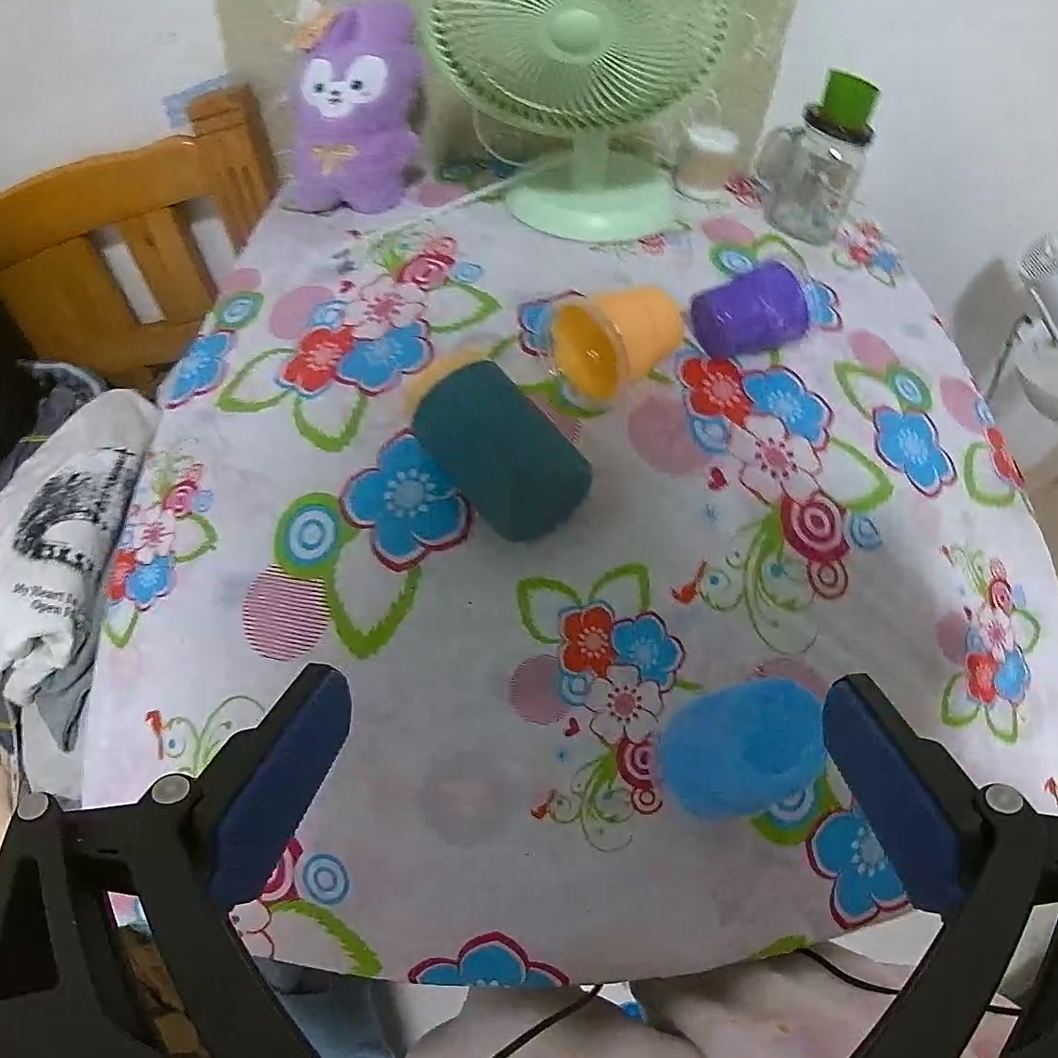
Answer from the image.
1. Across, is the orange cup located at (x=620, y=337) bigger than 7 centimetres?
yep
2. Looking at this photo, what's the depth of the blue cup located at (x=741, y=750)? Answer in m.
Approximately 0.214 metres.
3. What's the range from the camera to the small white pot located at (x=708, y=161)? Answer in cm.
Estimated at 51.1 centimetres.
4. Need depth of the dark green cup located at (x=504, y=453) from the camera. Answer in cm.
Its depth is about 30.5 centimetres.
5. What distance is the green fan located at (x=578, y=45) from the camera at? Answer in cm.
It's about 29.2 centimetres away.
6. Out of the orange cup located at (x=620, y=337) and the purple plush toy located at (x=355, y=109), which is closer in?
The orange cup is closer to the camera.
